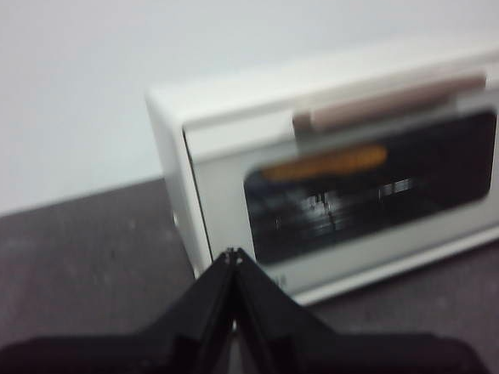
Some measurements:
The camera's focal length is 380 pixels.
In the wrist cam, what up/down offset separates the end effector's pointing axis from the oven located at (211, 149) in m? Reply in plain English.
0.004 metres up in the wrist view.
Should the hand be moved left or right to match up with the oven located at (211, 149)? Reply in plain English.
Left, no doubt.
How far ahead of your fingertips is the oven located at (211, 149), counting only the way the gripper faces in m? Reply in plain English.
0.136 metres forward.
